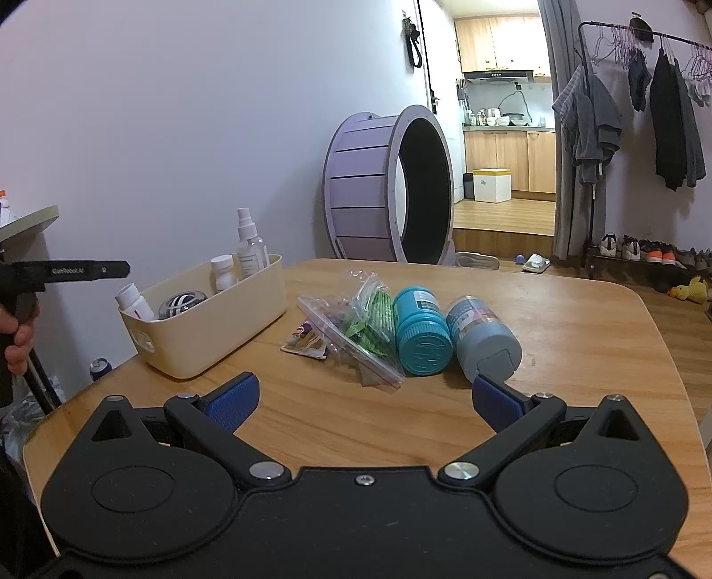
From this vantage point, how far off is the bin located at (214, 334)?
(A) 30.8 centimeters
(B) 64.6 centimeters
A

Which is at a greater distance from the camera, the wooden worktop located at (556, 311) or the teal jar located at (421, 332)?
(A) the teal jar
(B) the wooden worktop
B

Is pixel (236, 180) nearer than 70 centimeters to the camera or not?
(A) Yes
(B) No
B

